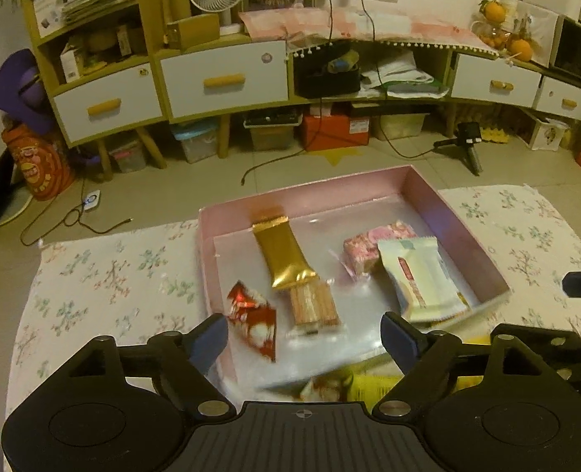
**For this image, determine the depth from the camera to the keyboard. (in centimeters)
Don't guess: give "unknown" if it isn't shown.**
unknown

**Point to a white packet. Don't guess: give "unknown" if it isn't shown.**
421,285

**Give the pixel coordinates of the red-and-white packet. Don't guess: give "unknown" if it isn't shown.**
253,320

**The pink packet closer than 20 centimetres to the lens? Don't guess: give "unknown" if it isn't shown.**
no

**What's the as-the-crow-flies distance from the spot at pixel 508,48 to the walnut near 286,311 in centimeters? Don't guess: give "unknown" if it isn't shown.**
unknown

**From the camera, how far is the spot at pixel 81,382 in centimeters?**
6.0

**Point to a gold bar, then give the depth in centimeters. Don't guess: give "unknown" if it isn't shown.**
282,254, 30.2 centimetres

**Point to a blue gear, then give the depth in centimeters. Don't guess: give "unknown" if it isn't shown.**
unknown

